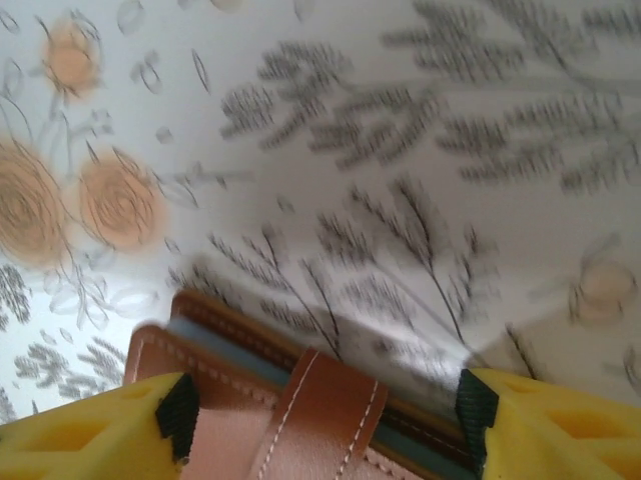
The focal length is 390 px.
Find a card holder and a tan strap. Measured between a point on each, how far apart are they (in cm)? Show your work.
Card holder: at (287, 412), depth ≈ 8.7 cm
Tan strap: at (331, 405), depth ≈ 8.6 cm
Offset in the image plane ≈ 1.0 cm
Depth offset = 8.7 - 8.6 = 0.1 cm
Total distance = √(offset in the image plane² + depth offset²) = √(1.0² + 0.1²) = 1.0 cm
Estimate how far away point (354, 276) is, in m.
0.093
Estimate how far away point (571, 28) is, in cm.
6.5
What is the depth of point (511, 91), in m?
0.071
